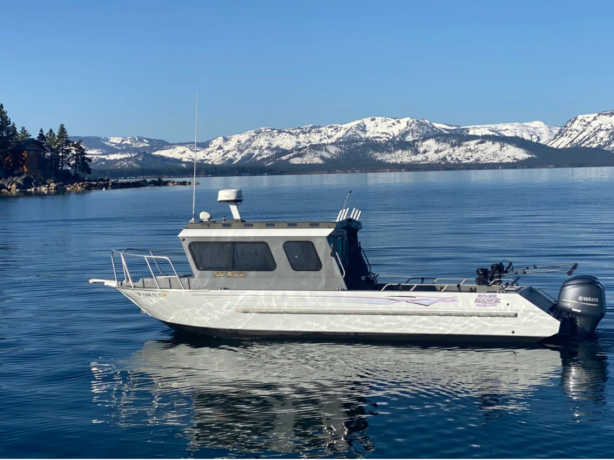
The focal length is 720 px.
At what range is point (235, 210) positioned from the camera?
19310 mm

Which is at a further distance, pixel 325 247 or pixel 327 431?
pixel 325 247

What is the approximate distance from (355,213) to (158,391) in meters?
7.41

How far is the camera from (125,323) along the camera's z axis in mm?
21477

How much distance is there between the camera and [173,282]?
63.9 feet

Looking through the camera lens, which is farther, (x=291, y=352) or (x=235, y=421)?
(x=291, y=352)

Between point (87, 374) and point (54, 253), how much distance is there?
77.9 ft

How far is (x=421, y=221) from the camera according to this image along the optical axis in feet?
170

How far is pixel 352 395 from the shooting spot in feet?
48.2

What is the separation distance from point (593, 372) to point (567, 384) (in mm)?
1037

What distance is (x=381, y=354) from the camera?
17263mm

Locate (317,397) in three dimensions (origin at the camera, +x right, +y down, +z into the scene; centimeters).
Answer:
(22, 341, 1468)

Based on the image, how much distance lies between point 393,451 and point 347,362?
475 centimetres

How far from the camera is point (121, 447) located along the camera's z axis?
1244 centimetres

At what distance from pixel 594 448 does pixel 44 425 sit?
383 inches

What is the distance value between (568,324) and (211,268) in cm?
900

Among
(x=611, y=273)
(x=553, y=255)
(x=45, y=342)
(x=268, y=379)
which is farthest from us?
(x=553, y=255)

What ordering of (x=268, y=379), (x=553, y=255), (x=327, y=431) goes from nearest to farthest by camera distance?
(x=327, y=431)
(x=268, y=379)
(x=553, y=255)

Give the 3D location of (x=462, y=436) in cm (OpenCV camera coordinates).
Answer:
(271, 360, 1251)

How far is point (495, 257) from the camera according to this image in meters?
32.3

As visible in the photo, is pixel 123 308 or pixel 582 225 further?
pixel 582 225

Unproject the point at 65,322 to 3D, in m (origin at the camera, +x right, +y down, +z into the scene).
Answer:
(-7.15, 2.74, 21.56)

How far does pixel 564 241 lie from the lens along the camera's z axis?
3813 centimetres
